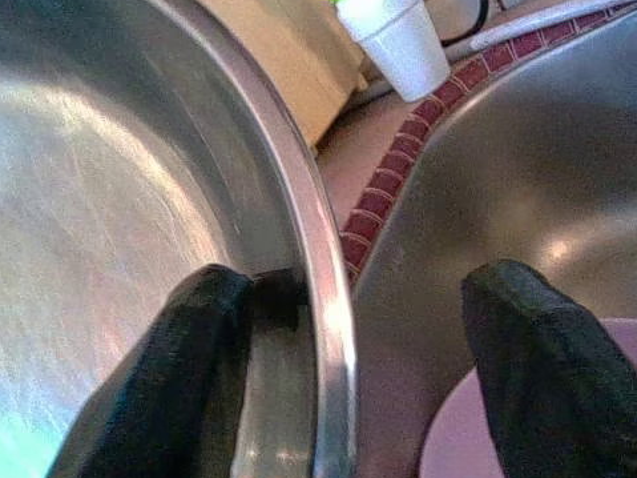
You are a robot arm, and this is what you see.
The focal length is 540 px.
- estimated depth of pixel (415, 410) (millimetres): 262
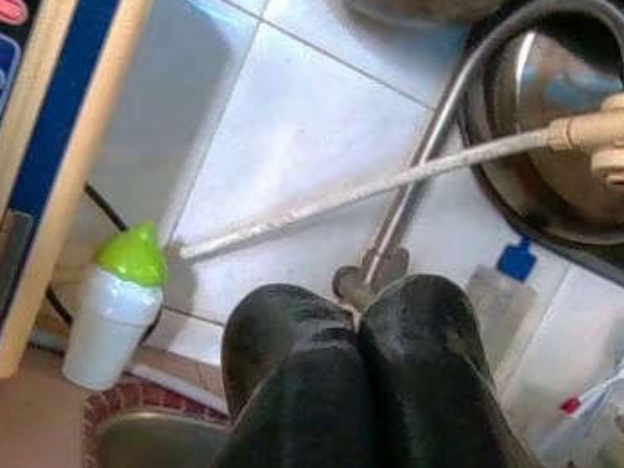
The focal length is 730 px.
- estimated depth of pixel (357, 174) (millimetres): 612
